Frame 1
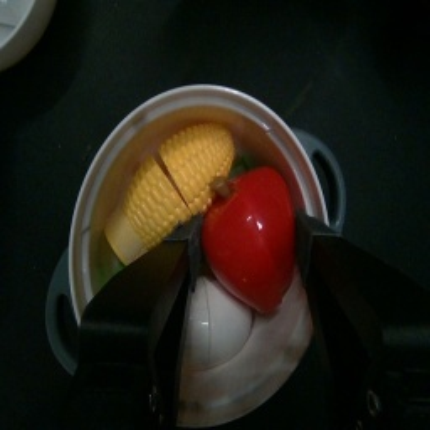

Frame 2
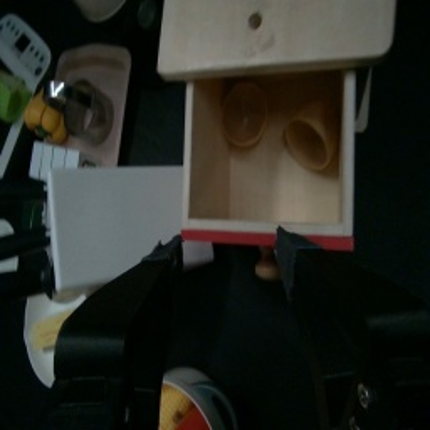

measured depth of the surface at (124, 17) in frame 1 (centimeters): 15.6
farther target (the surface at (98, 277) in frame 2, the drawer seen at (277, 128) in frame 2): drawer seen at (277, 128) in frame 2
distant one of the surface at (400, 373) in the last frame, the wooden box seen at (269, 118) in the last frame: wooden box seen at (269, 118) in the last frame
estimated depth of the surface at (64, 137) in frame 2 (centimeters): 32.3
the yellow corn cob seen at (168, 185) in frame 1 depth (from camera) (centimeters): 13.3
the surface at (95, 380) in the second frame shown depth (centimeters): 7.0
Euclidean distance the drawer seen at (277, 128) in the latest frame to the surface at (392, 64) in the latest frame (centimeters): 10.6
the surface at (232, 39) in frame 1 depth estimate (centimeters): 15.8
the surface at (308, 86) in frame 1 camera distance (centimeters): 16.0
